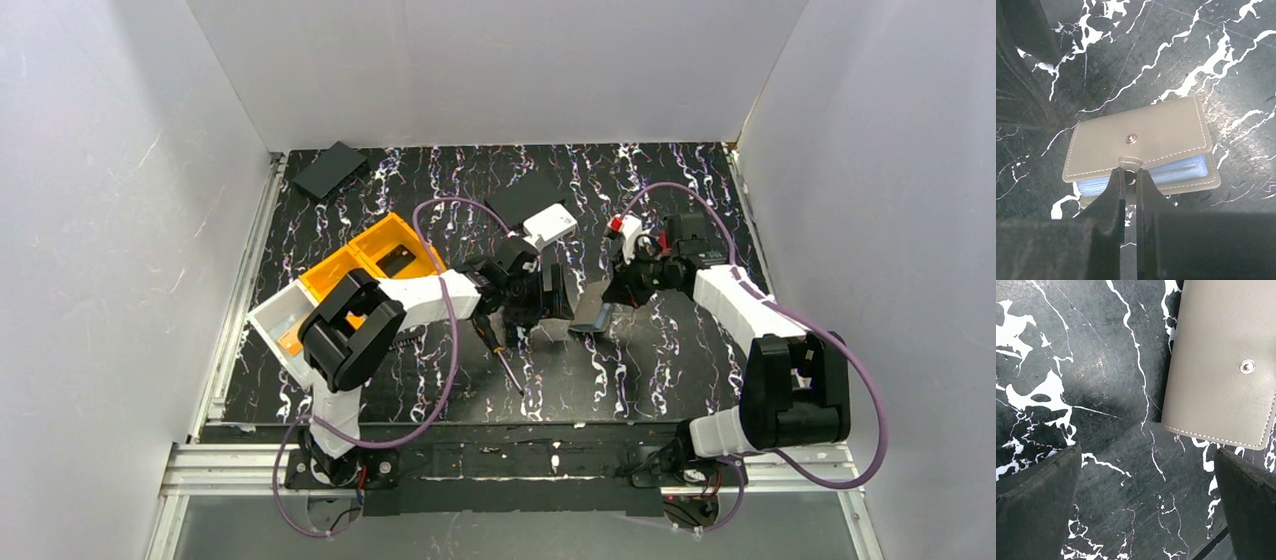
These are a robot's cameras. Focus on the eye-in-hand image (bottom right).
Lining my fingers up with the round metal snap stud @ x=1247, y=367 takes a sideways move of 6.0 centimeters to the right.
The range from the camera to the round metal snap stud @ x=1247, y=367 is 15.1 centimeters.
